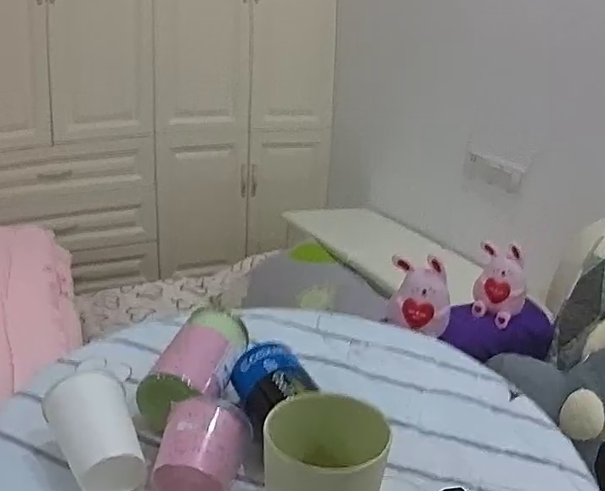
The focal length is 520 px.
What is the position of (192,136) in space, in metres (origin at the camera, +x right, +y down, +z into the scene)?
(-0.427, -0.448, 2.055)

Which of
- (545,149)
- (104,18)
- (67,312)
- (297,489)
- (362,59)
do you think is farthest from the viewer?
(362,59)

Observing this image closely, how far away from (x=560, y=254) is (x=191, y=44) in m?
1.502

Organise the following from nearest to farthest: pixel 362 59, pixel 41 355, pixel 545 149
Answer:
1. pixel 41 355
2. pixel 545 149
3. pixel 362 59

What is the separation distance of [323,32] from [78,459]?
7.092ft

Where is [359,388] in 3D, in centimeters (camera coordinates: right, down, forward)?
(5.9, 14.2, 51.5)

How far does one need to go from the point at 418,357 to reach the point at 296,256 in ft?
3.354

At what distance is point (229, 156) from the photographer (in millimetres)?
2153

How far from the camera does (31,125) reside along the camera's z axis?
1725mm

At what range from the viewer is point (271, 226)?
2339mm

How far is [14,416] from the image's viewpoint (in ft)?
1.339

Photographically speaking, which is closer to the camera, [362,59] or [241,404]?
[241,404]

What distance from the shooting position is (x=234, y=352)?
47.3 cm

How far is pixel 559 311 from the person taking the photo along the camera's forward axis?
1.060 metres

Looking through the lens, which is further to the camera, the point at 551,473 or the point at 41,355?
the point at 41,355

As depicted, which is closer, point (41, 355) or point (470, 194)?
point (41, 355)

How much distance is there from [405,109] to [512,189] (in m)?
0.570

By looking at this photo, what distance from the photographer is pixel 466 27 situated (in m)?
1.530

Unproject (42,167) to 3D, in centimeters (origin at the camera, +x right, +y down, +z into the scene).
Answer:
(-95.6, -32.5, 179.3)

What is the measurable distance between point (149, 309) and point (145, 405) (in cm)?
118.9

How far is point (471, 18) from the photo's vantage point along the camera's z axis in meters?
1.505

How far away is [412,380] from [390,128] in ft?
5.100

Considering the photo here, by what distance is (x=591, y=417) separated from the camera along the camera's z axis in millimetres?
784
